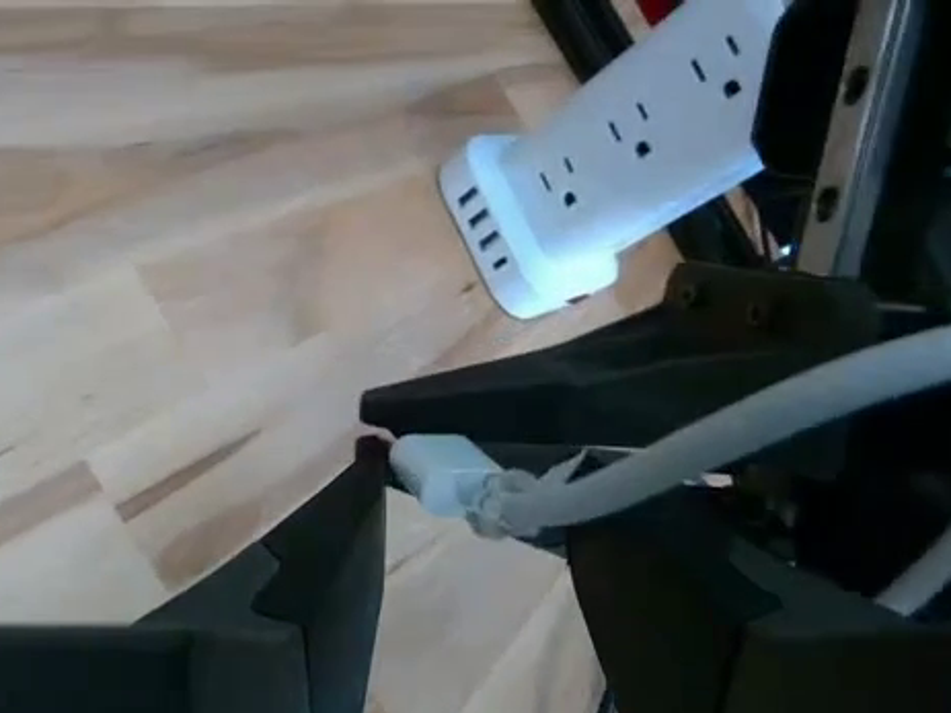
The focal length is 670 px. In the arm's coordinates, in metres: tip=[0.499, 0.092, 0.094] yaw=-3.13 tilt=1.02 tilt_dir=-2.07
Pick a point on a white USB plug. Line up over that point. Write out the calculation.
White USB plug: pixel (442, 477)
Spot straight below the gripper: (482, 485)
Gap right in the image ≈ -0.011 m
Gap up in the image ≈ -0.001 m
Image right, in the arm's axes = (cos(yaw), sin(yaw)) = (cos(-3.13), sin(-3.13)) = (-1.000, -0.012)
Image up, in the arm's axes = (-sin(yaw), cos(yaw)) = (0.012, -1.000)
Move = gap right × image right + gap up × image up = -0.011 × (-1.000, -0.012) + (-0.001) × (0.012, -1.000) = (0.011, 0.001) m
New position = tip + move = (0.499, 0.092) + (0.011, 0.001) = (0.510, 0.093) m
Distance to move = √(0.011² + 0.001²) = 0.011 m
Lined up to begin with (within 0.02 m)? 0.011 < 0.02, so yes
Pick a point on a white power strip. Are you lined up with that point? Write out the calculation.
White power strip: pixel (613, 153)
Spot straight below the gripper: (482, 485)
Gap right in the image ≈ 0.106 m
Gap up in the image ≈ 0.163 m
Image right, in the arm's axes = (cos(yaw), sin(yaw)) = (cos(-3.13), sin(-3.13)) = (-1.000, -0.012)
Image up, in the arm's axes = (-sin(yaw), cos(yaw)) = (0.012, -1.000)
Move = gap right × image right + gap up × image up = 0.106 × (-1.000, -0.012) + 0.163 × (0.012, -1.000) = (-0.104, -0.164) m
New position = tip + move = (0.499, 0.092) + (-0.104, -0.164) = (0.395, -0.072) m
Distance to move = √((-0.104)² + (-0.164)²) = 0.194 m
Lined up (within 0.02 m)? 0.194 ≥ 0.02, so no
